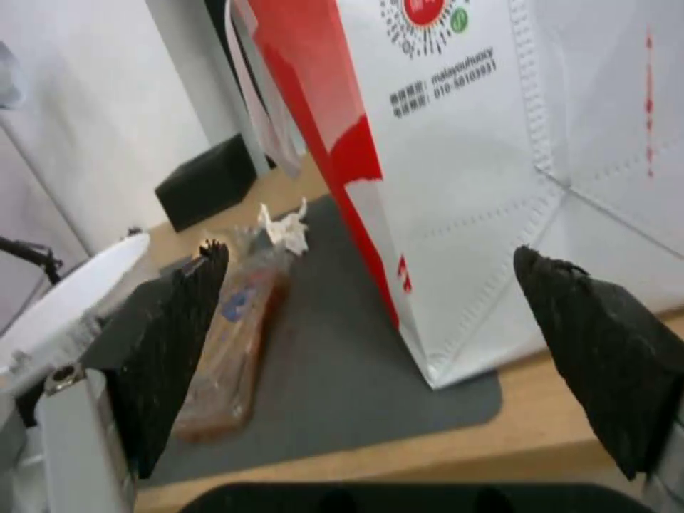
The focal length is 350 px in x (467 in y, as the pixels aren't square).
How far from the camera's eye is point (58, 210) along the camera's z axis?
1.02m

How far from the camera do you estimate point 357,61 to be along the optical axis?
193mm

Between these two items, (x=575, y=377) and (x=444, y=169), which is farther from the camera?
(x=444, y=169)

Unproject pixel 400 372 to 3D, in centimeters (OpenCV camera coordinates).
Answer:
(4.8, 7.2, 28.9)

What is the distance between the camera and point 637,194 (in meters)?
0.19

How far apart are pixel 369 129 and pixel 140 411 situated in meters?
0.17

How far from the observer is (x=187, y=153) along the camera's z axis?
0.92 metres

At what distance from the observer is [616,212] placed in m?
0.20

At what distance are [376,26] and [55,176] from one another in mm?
1193

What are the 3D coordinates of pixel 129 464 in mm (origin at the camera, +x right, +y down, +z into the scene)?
(-45, 33, 73)

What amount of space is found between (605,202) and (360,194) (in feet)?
0.47

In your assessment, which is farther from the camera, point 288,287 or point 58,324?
point 58,324

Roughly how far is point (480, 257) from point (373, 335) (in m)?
0.14

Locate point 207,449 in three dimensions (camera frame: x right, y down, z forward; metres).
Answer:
(-0.126, 0.134, 0.321)

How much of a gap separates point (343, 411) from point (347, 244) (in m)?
0.20

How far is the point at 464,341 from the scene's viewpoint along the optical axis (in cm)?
24.4

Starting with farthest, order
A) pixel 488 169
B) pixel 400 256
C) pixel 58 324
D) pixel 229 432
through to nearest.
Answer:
1. pixel 58 324
2. pixel 229 432
3. pixel 400 256
4. pixel 488 169

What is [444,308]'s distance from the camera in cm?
23.8

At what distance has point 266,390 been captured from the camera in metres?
0.34

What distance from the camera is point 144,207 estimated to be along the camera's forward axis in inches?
39.58

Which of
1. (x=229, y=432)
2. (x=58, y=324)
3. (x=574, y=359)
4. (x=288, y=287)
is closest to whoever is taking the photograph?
(x=574, y=359)

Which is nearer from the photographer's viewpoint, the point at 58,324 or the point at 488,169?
the point at 488,169

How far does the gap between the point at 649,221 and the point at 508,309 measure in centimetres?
8.6
